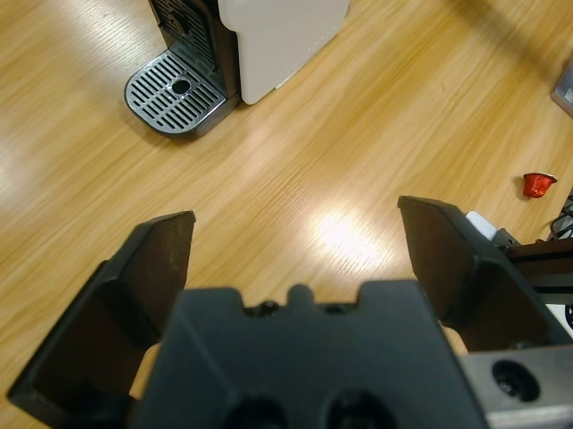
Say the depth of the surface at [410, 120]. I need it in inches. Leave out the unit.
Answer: 13.4
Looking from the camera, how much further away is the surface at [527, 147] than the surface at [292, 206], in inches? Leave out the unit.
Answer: 2.7
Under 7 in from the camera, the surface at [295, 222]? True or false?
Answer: False
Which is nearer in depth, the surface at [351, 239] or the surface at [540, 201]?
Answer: surface at [351, 239]
